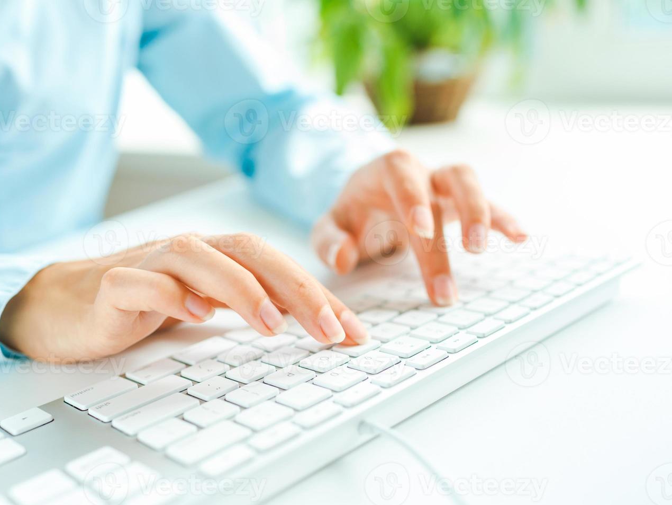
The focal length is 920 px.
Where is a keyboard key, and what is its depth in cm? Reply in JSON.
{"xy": [138, 398], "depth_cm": 31.8}
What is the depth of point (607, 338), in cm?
36.6
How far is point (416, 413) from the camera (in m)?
0.318
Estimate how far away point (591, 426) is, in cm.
30.7
